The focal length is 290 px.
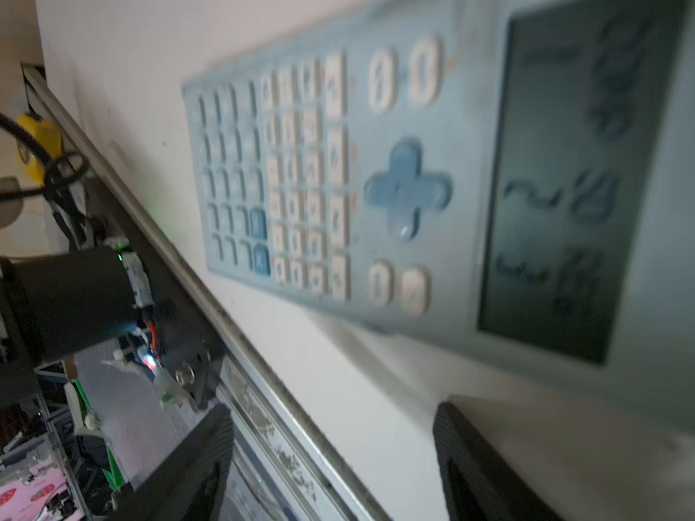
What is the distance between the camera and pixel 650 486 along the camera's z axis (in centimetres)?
7.0

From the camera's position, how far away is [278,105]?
9.0 cm

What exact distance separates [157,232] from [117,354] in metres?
0.144

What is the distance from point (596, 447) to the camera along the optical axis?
0.074 meters

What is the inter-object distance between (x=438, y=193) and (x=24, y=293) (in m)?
0.236

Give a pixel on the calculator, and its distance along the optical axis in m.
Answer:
(403, 179), 0.075 m

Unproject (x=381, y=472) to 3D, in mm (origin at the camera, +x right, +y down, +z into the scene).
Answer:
(13, 77, 116)

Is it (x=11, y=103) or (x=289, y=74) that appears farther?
(x=11, y=103)

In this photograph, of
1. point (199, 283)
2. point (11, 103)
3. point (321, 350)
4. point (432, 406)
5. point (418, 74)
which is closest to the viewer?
point (418, 74)

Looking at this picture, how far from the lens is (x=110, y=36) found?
161 mm

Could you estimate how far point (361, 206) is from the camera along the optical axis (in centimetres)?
8.4

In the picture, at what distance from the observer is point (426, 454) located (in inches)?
4.01

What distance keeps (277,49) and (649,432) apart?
0.129 m

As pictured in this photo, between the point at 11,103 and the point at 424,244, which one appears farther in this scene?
the point at 11,103

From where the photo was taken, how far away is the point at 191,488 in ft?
0.224

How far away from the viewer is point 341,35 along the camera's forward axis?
7.4 cm

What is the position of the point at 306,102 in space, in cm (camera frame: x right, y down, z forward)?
(-1.2, -4.3, 8.4)

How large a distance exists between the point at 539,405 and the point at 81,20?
313mm
